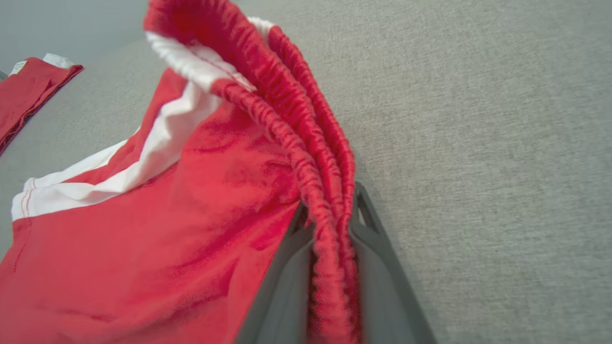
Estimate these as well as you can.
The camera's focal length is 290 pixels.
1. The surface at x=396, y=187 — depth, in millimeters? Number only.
150
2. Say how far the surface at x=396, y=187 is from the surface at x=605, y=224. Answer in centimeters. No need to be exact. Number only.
9
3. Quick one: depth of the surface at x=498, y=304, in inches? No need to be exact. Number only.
4
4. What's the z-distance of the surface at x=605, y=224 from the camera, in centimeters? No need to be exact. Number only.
11
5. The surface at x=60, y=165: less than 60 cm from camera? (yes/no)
Yes.
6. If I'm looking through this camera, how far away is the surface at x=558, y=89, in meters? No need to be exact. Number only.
0.14
